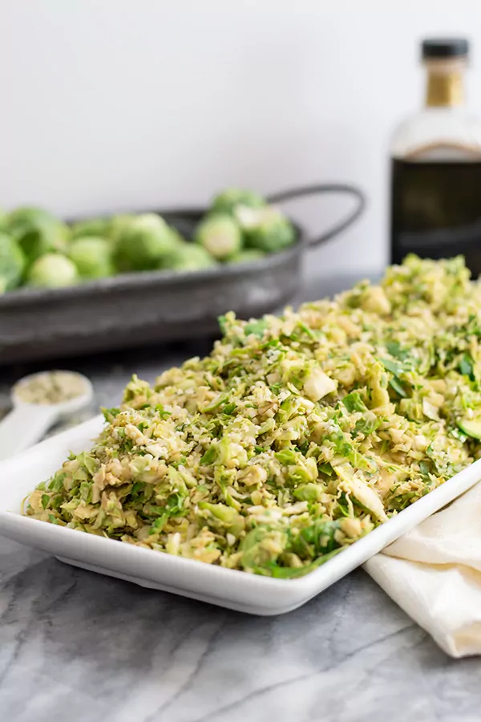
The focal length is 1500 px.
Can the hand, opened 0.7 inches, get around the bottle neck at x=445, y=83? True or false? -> False.
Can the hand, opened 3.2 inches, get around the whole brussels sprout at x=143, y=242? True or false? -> True.
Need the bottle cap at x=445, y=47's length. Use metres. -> Around 0.029 metres long.
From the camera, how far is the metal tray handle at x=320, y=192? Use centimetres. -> 103.8 centimetres or so.
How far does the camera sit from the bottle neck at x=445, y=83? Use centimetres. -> It's roughly 94.5 centimetres from the lens.
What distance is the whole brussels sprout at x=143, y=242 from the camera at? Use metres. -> 0.892 metres from the camera.
